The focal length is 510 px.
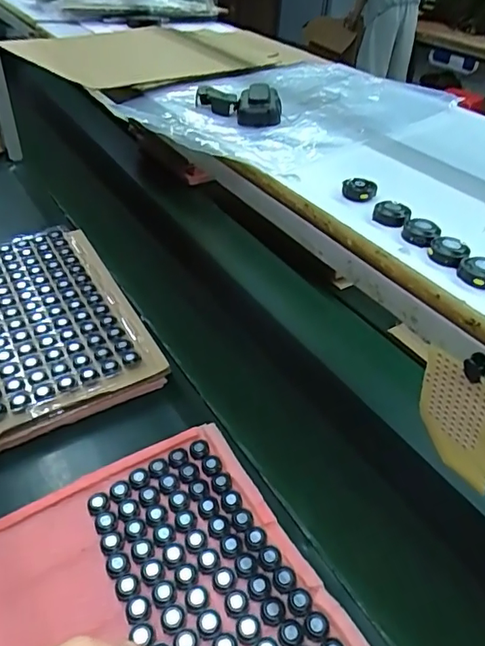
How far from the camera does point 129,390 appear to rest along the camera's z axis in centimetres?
86.0

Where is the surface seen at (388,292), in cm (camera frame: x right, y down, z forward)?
(11.9, -2.5, 41.6)

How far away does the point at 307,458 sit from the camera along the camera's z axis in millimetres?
950

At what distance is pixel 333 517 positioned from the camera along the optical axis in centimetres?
91.8

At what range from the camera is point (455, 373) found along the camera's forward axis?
37.9 cm

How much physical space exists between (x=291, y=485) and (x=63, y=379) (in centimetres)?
45.1

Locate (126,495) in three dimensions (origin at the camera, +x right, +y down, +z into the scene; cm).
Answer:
(-16.3, 24.1, 71.5)

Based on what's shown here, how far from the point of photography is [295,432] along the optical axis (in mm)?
988

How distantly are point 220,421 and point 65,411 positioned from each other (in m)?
0.251

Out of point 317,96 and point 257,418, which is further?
point 257,418

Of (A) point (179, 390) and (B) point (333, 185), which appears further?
(A) point (179, 390)

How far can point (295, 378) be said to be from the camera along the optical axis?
101.8 centimetres

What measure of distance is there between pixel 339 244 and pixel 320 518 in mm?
640

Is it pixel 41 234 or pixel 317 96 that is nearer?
pixel 317 96

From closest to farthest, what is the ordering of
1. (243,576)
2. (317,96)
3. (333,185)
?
(333,185), (243,576), (317,96)

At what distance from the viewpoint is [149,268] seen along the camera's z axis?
1.429 meters

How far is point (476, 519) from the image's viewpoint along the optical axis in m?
0.847

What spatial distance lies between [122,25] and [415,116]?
2.754 ft

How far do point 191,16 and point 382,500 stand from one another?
1.188 metres

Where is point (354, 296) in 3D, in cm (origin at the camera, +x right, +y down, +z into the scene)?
(26.0, -6.2, 118.5)

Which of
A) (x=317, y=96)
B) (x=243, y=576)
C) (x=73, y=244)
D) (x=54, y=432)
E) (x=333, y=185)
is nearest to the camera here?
(x=333, y=185)

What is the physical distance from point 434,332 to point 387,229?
10.3 centimetres

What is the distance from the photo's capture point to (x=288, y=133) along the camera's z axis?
0.586m
